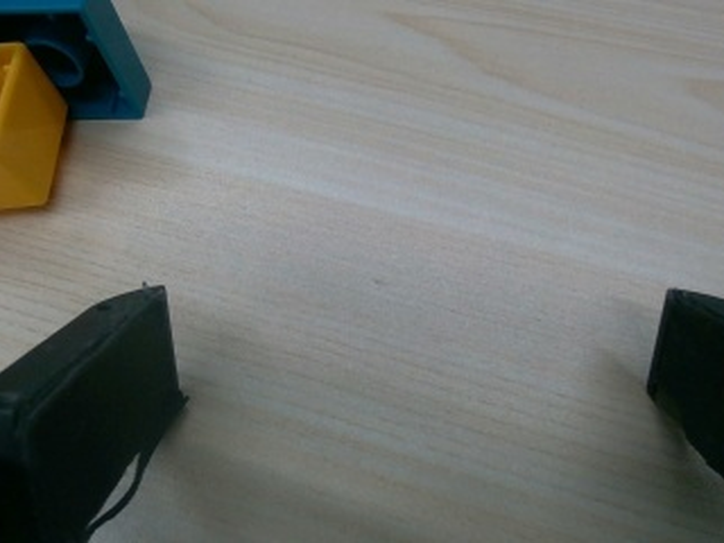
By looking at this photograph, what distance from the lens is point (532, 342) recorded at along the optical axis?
100 millimetres

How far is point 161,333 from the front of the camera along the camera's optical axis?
7.8 cm

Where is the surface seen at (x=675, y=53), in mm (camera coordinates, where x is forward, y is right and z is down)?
(139, 90, -63)

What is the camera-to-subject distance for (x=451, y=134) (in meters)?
0.126

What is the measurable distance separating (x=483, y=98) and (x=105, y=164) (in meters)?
0.099

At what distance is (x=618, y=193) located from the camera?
11.7 centimetres

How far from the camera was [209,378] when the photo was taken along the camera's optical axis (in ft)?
0.322

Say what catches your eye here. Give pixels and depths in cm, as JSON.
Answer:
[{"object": "blue brick", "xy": [59, 53], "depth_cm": 11.7}]

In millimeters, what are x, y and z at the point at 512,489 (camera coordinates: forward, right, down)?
(88, 27, 39)

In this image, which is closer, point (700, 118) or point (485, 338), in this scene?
point (485, 338)

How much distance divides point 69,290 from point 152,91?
60 millimetres

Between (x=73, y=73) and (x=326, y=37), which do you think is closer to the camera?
(x=73, y=73)

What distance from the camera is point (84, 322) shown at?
6.9cm

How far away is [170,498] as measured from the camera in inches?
3.47

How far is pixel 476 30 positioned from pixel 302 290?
0.096 metres

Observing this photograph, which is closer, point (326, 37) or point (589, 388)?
point (589, 388)

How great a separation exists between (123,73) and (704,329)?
0.429 feet

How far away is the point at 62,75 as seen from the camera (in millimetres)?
119
